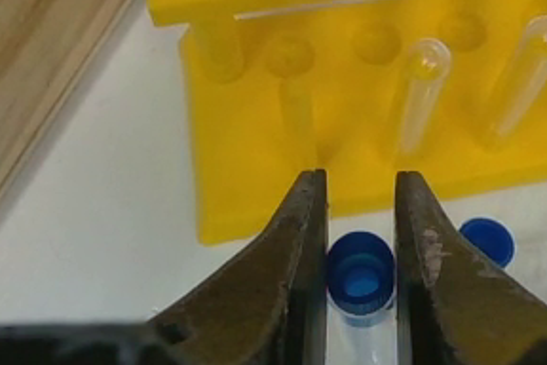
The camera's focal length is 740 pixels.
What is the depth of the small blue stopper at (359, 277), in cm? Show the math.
Actual size ≈ 1.4 cm
Edge pixels: (359, 232), (359, 314)
Size in pixels = 314 - 232 = 82 px
Depth = focal length × actual size / size in pixels = 740 × 1.4 / 82 = 12.6 cm
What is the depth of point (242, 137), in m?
0.251
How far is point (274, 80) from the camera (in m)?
0.259
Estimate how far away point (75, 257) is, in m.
0.244
